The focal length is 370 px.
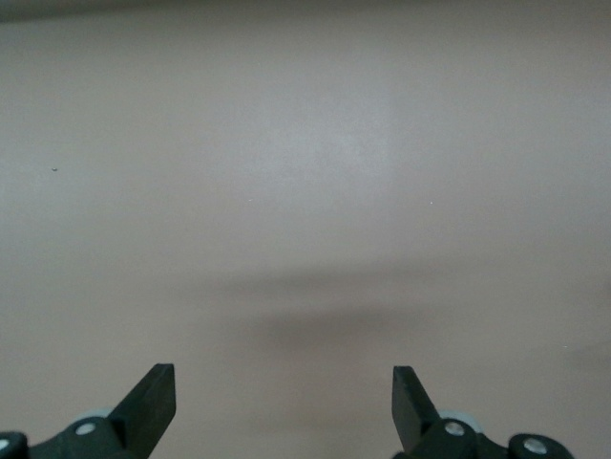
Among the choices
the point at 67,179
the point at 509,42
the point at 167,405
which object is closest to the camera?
the point at 167,405

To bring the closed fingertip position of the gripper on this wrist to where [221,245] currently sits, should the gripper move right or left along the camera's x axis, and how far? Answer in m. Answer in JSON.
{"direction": "left", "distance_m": 0.125}

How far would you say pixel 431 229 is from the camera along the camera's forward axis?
22.13 inches

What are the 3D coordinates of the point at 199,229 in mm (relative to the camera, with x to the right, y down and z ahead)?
(-171, -7, 578)

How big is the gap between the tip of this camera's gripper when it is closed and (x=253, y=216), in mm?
424

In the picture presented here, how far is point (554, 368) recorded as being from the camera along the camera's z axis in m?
0.57

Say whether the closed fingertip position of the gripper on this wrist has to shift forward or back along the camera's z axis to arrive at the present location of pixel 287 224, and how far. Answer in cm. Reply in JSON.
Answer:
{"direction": "forward", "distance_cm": 40.7}

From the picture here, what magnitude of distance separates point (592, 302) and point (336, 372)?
40.8cm

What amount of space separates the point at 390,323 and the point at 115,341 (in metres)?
0.45

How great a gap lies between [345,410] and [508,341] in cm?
28.0

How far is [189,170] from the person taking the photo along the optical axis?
57.0 centimetres

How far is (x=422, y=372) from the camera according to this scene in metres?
0.58

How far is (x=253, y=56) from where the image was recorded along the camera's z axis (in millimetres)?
548

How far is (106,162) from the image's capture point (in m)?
0.57

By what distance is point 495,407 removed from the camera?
585 mm

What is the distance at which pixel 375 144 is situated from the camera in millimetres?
553

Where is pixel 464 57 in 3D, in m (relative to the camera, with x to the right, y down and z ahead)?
(0.227, -0.256, 0.535)

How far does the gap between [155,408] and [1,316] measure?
0.66 meters

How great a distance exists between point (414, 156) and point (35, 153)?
1.934ft

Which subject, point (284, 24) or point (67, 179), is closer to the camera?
point (284, 24)

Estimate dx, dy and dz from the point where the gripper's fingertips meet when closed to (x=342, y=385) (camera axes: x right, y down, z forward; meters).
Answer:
(0.065, 0.182, 0.429)

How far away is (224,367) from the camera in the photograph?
600 mm

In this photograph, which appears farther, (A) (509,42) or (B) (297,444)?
(B) (297,444)

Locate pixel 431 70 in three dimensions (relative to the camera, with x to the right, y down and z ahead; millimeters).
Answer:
(181, -239, 539)

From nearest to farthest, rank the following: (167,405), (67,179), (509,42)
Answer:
(167,405) → (509,42) → (67,179)

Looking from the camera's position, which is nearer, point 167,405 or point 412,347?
point 167,405

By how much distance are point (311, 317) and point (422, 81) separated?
39.4cm
